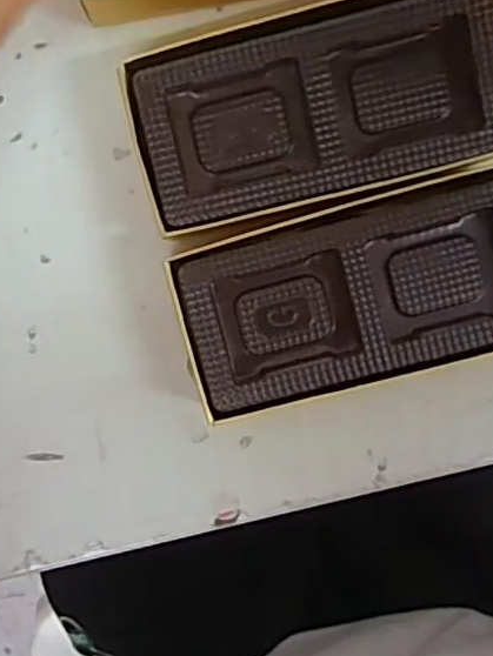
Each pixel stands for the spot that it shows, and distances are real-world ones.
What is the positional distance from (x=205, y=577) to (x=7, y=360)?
237 mm

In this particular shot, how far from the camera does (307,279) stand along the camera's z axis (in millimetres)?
234

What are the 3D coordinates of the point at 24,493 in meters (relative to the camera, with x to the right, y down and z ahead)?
(-0.081, 0.060, 0.261)

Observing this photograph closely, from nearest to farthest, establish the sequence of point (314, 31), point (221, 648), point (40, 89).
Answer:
point (314, 31)
point (40, 89)
point (221, 648)

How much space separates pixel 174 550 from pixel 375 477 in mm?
215

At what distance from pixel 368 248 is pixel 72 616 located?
0.36m

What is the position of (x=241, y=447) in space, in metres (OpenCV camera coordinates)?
(-0.002, 0.043, 0.264)

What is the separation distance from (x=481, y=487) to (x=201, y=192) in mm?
262

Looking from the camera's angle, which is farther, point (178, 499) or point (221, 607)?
point (221, 607)

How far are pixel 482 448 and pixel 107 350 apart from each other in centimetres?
13.9

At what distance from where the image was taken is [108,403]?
0.26 metres

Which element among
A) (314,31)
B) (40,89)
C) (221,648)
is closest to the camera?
(314,31)

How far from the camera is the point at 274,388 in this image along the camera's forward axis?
232 mm

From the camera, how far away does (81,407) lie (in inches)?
10.23

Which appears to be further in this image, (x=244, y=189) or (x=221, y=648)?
(x=221, y=648)

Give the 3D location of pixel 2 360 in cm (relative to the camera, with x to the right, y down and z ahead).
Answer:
(-8.7, 1.2, 25.6)

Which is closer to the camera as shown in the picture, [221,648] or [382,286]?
[382,286]

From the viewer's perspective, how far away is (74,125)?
0.820 ft

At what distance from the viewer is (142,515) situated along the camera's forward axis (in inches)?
10.36

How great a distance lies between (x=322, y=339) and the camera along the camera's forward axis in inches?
9.29

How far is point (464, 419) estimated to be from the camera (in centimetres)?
26.7

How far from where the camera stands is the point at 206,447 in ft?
0.86

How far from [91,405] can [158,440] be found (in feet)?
0.09
